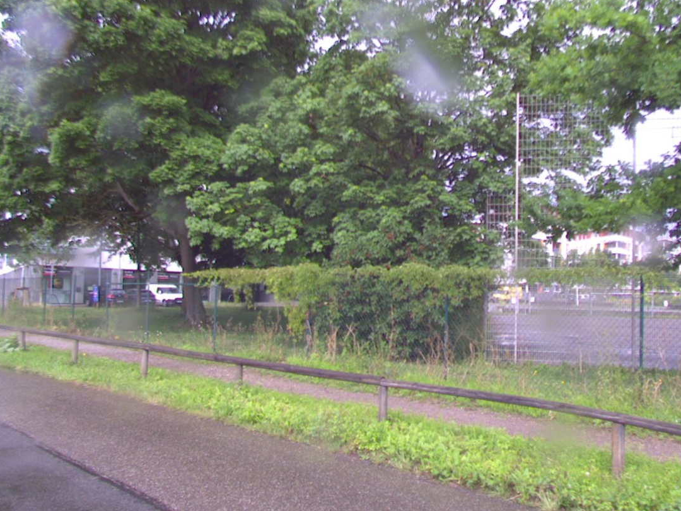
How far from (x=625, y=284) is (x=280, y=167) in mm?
11365

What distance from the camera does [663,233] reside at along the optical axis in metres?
10.5

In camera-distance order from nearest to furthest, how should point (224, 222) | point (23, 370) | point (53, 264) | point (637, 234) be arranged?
1. point (637, 234)
2. point (23, 370)
3. point (224, 222)
4. point (53, 264)

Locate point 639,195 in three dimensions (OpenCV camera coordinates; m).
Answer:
(4.23, -0.83, 8.57)

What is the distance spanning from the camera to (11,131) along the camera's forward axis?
18651mm

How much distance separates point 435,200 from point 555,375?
15.7 feet

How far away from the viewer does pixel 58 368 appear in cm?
1106

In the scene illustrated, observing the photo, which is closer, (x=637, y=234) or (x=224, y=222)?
(x=637, y=234)

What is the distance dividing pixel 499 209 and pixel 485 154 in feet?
8.06

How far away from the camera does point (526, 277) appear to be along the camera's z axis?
8247 mm

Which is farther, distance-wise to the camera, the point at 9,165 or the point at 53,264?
the point at 53,264

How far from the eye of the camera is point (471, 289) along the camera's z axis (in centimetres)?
891

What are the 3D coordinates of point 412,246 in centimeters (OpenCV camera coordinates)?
(169, -20, 1437)

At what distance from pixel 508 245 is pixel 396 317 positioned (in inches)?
215

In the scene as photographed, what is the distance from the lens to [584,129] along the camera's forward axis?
13775mm

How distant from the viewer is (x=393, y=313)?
43.6 feet

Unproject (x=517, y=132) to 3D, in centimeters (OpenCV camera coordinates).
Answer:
(404, -272, 1403)

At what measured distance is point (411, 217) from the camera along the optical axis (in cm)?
1420

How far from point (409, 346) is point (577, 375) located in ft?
11.5

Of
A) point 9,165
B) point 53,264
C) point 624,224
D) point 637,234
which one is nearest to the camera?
point 624,224

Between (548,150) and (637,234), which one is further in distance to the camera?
(548,150)

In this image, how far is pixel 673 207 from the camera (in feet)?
30.2

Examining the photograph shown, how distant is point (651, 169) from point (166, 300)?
47.2 meters
